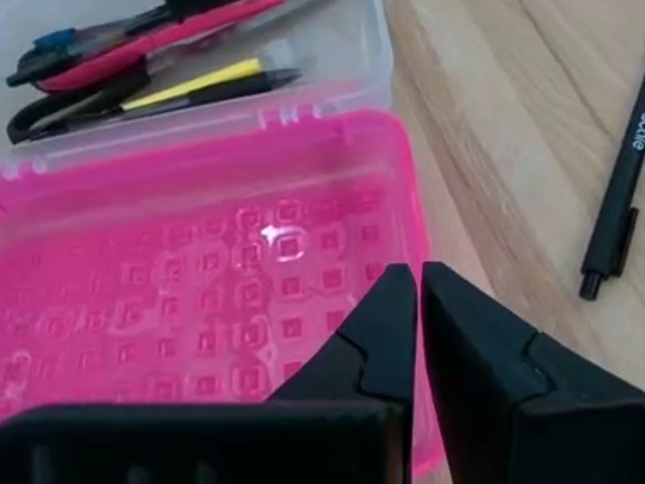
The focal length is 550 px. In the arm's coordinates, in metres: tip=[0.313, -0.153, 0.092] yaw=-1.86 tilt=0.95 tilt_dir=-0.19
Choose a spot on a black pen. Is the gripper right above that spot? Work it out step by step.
Black pen: pixel (628, 163)
Spot straight below the gripper: (431, 397)
Error right in the image ≈ 0.086 m
Error up in the image ≈ 0.085 m
Image right, in the arm's axes = (cos(yaw), sin(yaw)) = (cos(-1.86), sin(-1.86)) = (-0.285, -0.958)
Image up, in the arm's axes = (-sin(yaw), cos(yaw)) = (0.958, -0.285)
Move = error right × image right + error up × image up = 0.086 × (-0.285, -0.958) + 0.085 × (0.958, -0.285) = (0.057, -0.107) m
Goal = tip + move = (0.313, -0.153) + (0.057, -0.107) = (0.370, -0.260) m
Length of the move = √(0.057² + (-0.107)²) = 0.121 m
Lined up (within 0.02 m)? 0.121 ≥ 0.02, so no
